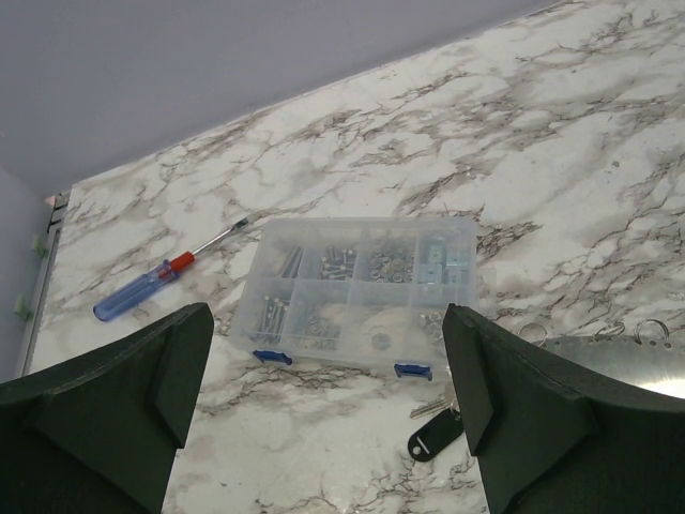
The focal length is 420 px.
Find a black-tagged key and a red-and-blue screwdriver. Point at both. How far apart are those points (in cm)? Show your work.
Black-tagged key: at (434, 434), depth ~ 31.5 cm
Red-and-blue screwdriver: at (162, 273), depth ~ 45.3 cm
Gap in the image plane ~ 29.0 cm
Depth gap = 45.3 - 31.5 = 13.8 cm
Total distance = sqrt(gap in the image plane**2 + depth gap**2) = sqrt(29.0**2 + 13.8**2) = 32.1 cm
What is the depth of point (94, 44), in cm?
49.5
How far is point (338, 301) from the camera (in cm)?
35.5
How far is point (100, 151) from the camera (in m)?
0.604
